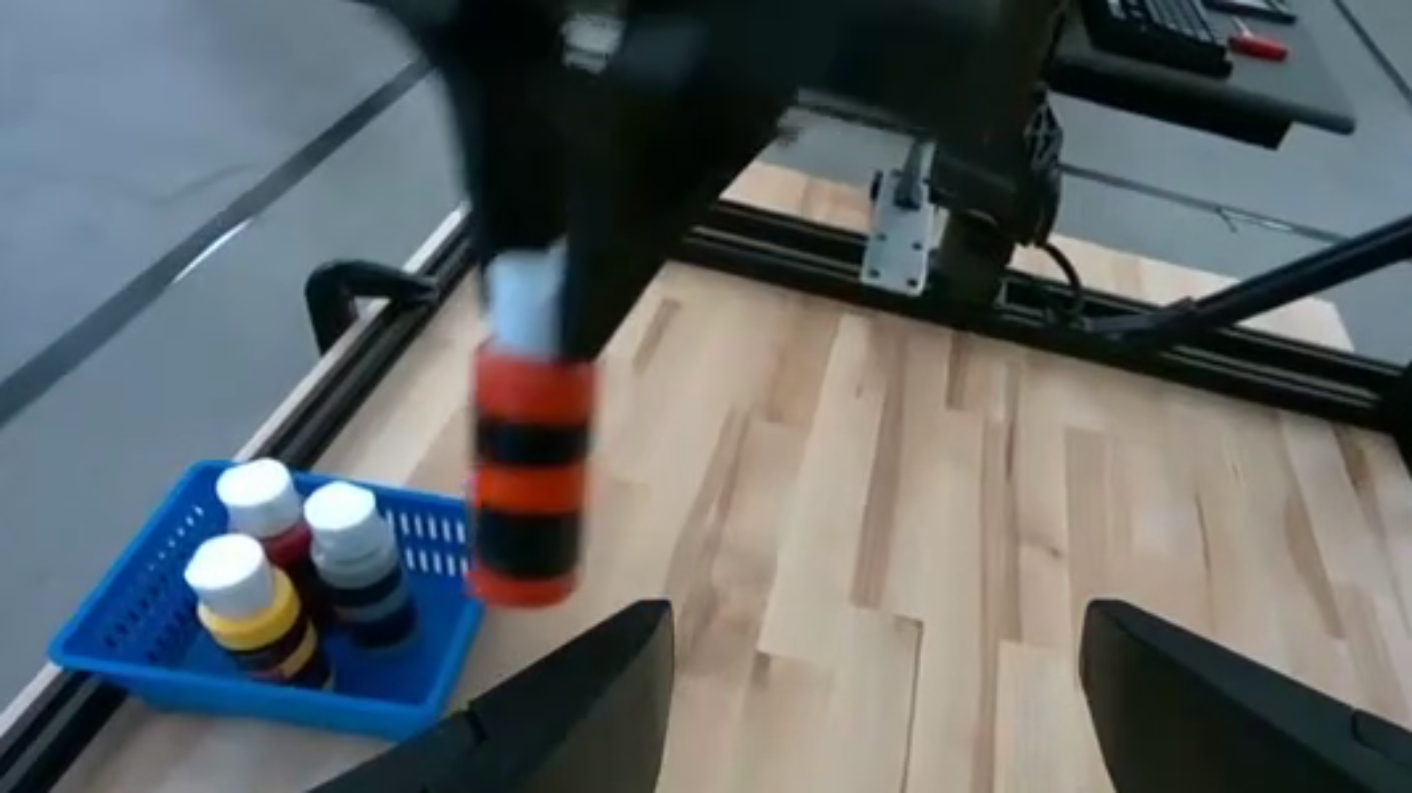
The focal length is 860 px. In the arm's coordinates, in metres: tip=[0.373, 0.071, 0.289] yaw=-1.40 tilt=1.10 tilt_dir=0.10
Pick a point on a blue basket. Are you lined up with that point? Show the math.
Blue basket: at (130, 638)
Spot straight below the gripper: below the image
Error right in the image ≈ -0.271 m
Error up in the image ≈ 0.141 m
Image right, in the arm's axes = (cos(yaw), sin(yaw)) = (cos(-1.40), sin(-1.40)) = (0.170, -0.985)
Image up, in the arm's axes = (-sin(yaw), cos(yaw)) = (0.985, 0.170)
Move = error right × image right + error up × image up = -0.271 × (0.170, -0.985) + 0.141 × (0.985, 0.170) = (0.093, 0.291) m
Target = tip + move = (0.373, 0.071) + (0.093, 0.291) = (0.466, 0.362) m
Distance to move = √(0.093² + 0.291²) = 0.305 m
Lined up (within 0.02 m)? 0.305 ≥ 0.02, so no
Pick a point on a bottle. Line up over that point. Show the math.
Bottle: at (255, 619)
Spot straight below the gripper: below the image
Error right in the image ≈ -0.200 m
Error up in the image ≈ 0.129 m
Image right, in the arm's axes = (cos(yaw), sin(yaw)) = (cos(-1.40), sin(-1.40)) = (0.170, -0.985)
Image up, in the arm's axes = (-sin(yaw), cos(yaw)) = (0.985, 0.170)
Move = error right × image right + error up × image up = -0.200 × (0.170, -0.985) + 0.129 × (0.985, 0.170) = (0.093, 0.219) m
Target = tip + move = (0.373, 0.071) + (0.093, 0.219) = (0.466, 0.290) m
Distance to move = √(0.093² + 0.219²) = 0.238 m
Lined up to begin with (within 0.02 m)? 0.238 ≥ 0.02, so no
